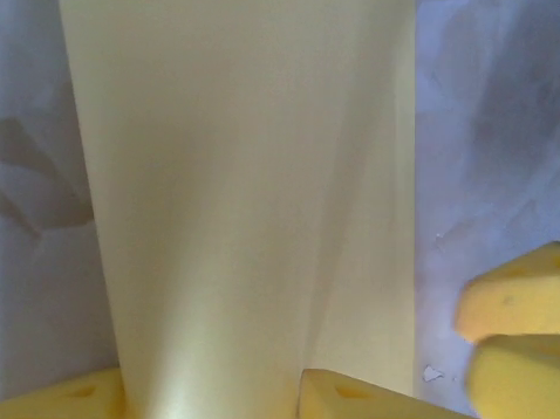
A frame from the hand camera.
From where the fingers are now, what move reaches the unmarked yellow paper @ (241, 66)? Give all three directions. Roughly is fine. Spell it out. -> zero centimetres right, six centimetres up, three centimetres forward
